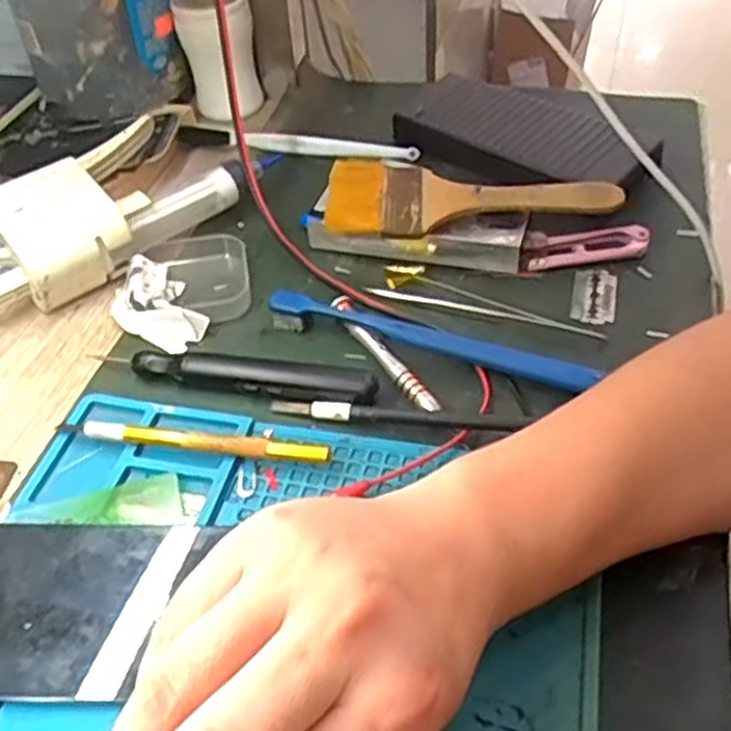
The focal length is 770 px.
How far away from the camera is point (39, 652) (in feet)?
0.942

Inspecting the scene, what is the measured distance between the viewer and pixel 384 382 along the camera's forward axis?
14.92 inches

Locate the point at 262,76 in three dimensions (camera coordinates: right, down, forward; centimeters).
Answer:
(-8.0, -22.3, 59.4)

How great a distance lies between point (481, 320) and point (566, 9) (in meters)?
1.996

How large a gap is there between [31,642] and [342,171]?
293 millimetres

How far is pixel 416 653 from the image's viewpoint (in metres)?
0.187

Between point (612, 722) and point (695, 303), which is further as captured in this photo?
point (695, 303)

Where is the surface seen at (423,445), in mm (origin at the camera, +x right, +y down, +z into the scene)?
(26, 36, 349)

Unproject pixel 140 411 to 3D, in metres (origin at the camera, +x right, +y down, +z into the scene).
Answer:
(-0.108, 0.022, 0.372)

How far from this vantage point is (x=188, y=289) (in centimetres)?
43.7

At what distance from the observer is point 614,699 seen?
267 mm

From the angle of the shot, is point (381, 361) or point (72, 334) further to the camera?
point (72, 334)

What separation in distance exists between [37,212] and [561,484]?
311 mm

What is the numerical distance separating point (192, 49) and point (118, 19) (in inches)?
2.16

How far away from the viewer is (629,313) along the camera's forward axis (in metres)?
0.405

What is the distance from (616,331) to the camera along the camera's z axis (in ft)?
1.290

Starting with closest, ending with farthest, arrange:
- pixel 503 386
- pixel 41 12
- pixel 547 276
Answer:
1. pixel 503 386
2. pixel 547 276
3. pixel 41 12

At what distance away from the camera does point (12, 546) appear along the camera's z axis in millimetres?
318

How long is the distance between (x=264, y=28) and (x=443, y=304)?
292 millimetres

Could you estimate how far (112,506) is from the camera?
33.4 centimetres

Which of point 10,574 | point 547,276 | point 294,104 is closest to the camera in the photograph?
point 10,574

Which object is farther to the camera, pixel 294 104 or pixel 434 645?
pixel 294 104

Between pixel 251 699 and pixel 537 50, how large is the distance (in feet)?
7.117
